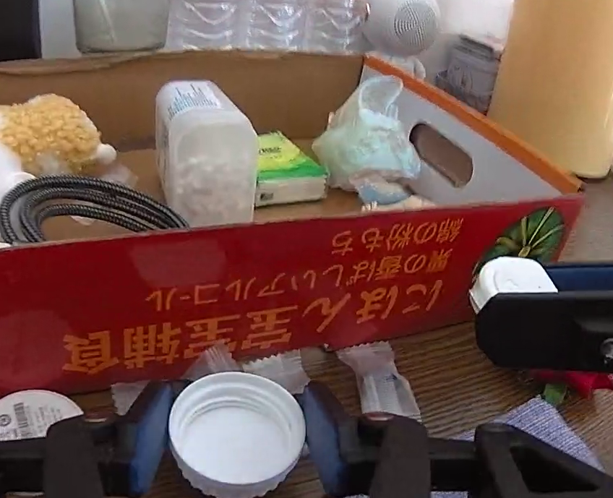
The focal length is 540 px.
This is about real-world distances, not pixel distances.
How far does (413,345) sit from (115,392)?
0.13m

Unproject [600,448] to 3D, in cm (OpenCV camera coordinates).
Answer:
(13.1, 8.5, 20.0)

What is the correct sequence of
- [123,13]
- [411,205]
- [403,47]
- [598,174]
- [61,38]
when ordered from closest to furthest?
[411,205] < [123,13] < [61,38] < [598,174] < [403,47]

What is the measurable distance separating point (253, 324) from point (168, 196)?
0.10 metres

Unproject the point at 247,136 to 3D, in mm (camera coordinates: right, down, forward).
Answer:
(-29, -56, 263)

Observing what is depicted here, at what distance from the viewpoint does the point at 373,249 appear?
0.20 metres

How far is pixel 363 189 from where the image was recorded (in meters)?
0.30

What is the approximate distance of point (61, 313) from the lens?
15.6 centimetres

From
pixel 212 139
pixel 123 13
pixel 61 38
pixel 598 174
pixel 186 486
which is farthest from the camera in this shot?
pixel 598 174

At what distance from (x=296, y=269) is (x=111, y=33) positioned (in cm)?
31.0

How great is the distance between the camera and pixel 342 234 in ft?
0.61

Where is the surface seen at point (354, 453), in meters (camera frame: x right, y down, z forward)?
(0.010, 0.041, 0.102)

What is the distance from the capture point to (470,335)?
0.25 metres

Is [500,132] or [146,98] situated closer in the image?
[500,132]

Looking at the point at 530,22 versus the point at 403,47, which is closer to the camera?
the point at 530,22

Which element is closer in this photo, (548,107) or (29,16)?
(29,16)

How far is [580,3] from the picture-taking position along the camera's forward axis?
0.40m

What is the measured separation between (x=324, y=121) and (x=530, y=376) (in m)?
0.27

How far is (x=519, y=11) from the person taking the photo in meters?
0.45

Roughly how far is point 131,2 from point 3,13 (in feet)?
0.38

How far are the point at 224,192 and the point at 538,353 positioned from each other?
0.18m

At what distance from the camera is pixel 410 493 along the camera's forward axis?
0.08 m

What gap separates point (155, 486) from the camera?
0.16 m
